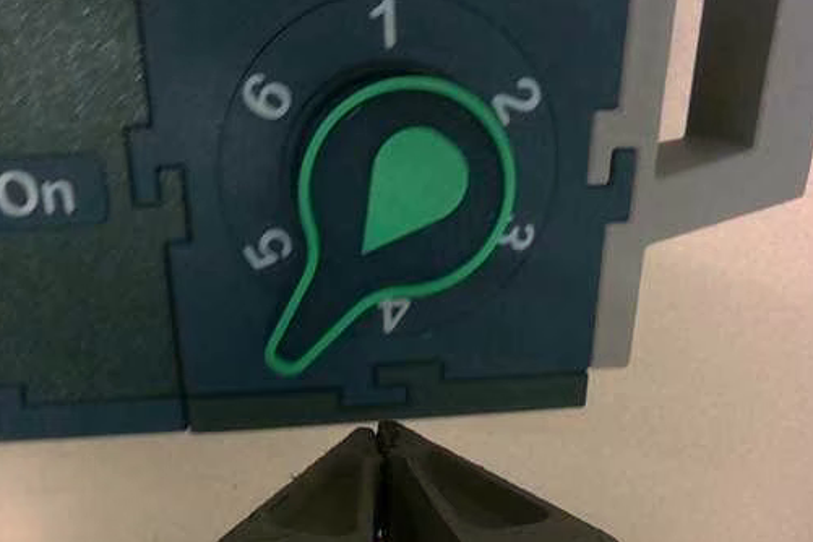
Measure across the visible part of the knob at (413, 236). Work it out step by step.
Actual size ≈ 3.8 cm
Edge pixels: (298, 214), (493, 251)
Size in pixels = √((493 - 298)² + (251 - 214)²) = 198 px
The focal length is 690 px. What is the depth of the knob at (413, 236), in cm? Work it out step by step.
Distance = focal length × actual size / size in pixels = 690 × 3.8 / 198 = 13.2 cm
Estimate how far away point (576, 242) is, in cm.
15.7
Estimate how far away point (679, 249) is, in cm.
25.3
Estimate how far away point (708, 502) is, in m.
0.30
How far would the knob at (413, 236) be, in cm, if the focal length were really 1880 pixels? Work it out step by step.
Distance = focal length × actual size / size in pixels = 1880 × 3.8 / 198 = 36.1 cm
